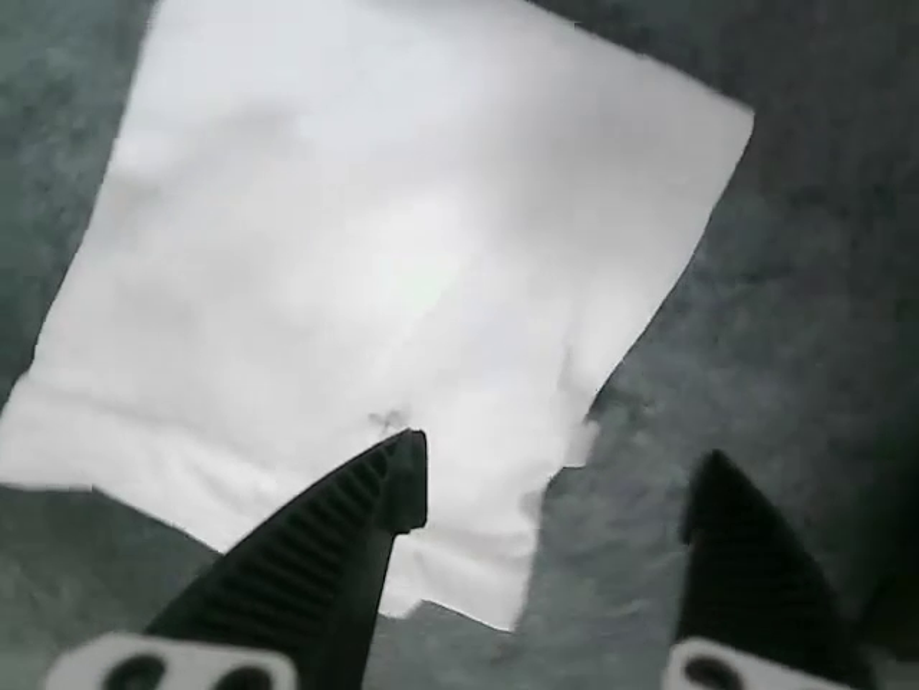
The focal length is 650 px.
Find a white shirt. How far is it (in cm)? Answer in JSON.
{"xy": [389, 245], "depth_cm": 19.1}
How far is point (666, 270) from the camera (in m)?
0.188
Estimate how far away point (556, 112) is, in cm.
17.7
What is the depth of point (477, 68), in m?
0.175
